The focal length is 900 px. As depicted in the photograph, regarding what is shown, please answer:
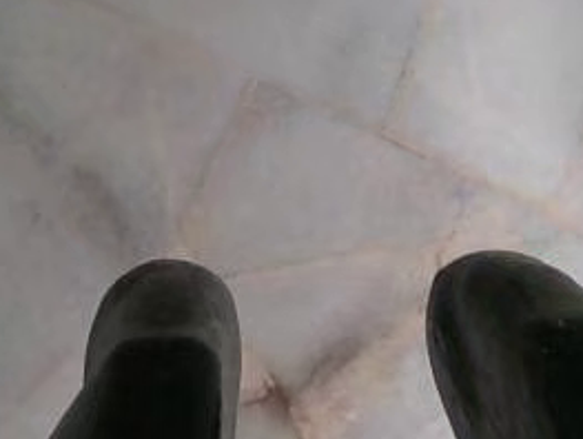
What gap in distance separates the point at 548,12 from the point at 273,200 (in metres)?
0.261

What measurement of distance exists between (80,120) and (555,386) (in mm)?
631

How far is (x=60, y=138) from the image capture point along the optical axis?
2.189ft

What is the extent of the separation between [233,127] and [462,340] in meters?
0.597

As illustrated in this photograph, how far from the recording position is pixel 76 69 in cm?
67.6

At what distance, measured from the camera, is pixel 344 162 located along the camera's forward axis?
68.4 cm

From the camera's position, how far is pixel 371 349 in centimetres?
66.2

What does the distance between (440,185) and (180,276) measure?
60.4 cm

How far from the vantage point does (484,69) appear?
707 mm

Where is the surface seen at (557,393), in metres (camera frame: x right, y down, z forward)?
(0.021, 0.014, 0.072)

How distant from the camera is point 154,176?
66.9 cm

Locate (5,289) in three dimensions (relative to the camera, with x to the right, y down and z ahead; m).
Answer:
(-0.212, 0.052, 0.646)

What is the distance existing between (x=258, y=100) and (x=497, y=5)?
20.1 cm

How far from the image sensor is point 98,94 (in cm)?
67.5

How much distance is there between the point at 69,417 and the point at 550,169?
66.1cm

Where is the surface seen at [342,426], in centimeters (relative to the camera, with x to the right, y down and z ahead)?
(3.6, 15.2, 65.0)

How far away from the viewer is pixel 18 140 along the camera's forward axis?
664mm

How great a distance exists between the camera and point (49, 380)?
25.12 inches
